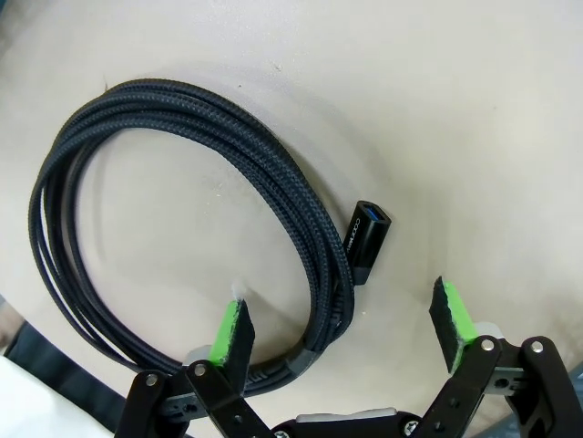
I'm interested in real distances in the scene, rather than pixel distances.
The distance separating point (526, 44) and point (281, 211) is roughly 12.3 cm.
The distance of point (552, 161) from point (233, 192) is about 14.2 cm.
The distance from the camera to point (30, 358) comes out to 24.3 cm.
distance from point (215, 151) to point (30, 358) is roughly 31.3 cm
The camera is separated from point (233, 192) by 13.4 cm.
